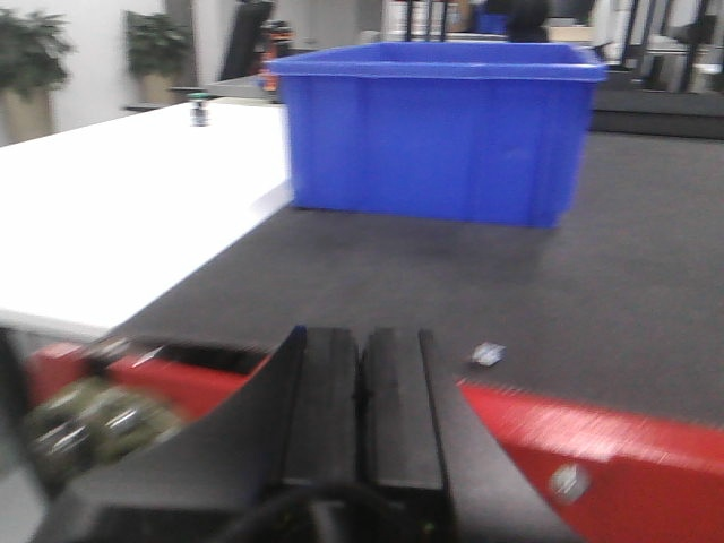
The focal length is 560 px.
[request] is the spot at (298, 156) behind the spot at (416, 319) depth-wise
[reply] Yes.
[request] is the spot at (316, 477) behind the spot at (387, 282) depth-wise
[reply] No.
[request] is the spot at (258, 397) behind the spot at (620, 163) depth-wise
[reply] No.
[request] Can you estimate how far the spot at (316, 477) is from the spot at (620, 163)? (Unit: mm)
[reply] 946 mm.
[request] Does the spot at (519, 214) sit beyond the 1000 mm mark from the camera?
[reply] No.
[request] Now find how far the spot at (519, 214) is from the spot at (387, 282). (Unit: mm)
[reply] 206 mm.
